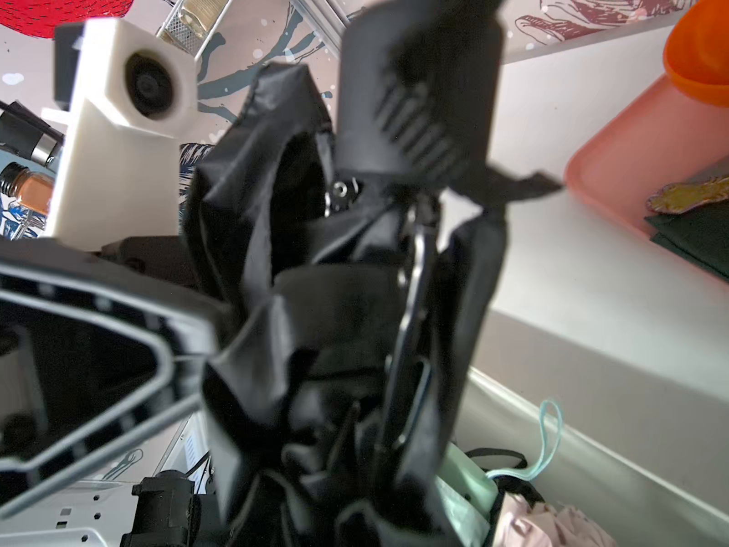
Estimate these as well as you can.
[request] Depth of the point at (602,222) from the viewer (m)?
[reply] Its depth is about 0.298 m.
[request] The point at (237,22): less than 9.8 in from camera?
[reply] No.
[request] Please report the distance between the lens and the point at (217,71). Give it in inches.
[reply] I'd estimate 21.6 in.
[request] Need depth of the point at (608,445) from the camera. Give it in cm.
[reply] Around 23.6 cm.
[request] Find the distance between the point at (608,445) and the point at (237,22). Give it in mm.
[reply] About 749 mm.
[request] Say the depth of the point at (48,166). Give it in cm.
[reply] About 37.9 cm from the camera.
